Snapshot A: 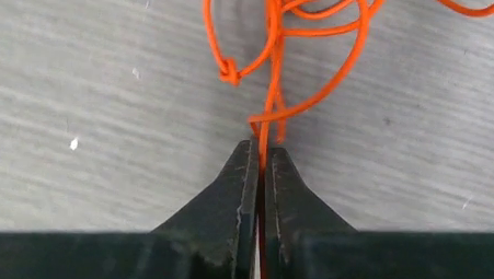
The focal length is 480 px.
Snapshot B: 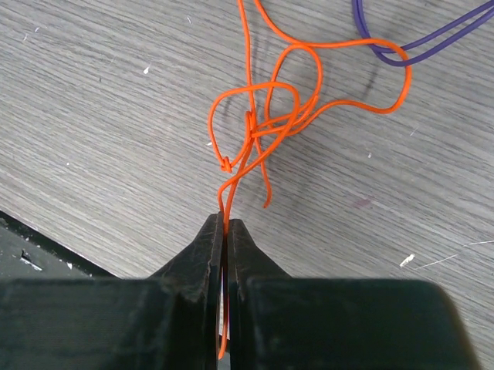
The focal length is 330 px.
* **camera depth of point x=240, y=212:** 0.18 meters
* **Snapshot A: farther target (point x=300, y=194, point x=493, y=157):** point x=493, y=157
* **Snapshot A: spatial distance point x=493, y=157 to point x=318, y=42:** 0.07 meters
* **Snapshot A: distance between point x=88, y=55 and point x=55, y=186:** 0.05 meters
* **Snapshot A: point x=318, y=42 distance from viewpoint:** 0.14 meters
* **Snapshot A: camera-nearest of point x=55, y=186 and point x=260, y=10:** point x=260, y=10
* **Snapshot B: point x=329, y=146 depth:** 0.16 meters
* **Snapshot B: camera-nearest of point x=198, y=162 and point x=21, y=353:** point x=21, y=353
